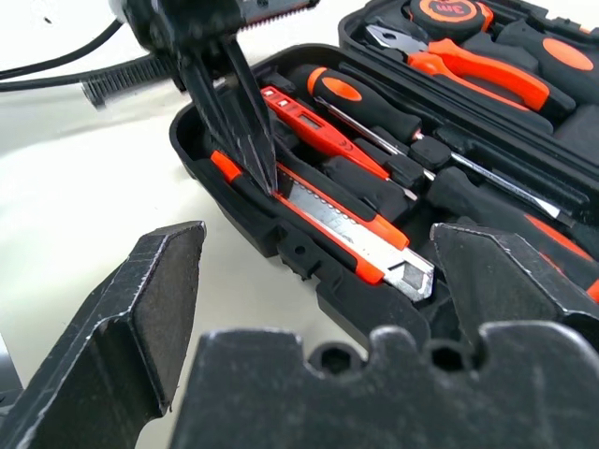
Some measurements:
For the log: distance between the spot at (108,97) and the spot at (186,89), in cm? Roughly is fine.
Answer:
4 cm
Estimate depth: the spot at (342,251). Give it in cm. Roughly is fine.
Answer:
18 cm
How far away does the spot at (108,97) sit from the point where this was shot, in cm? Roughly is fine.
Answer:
18 cm
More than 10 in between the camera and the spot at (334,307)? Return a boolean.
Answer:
false
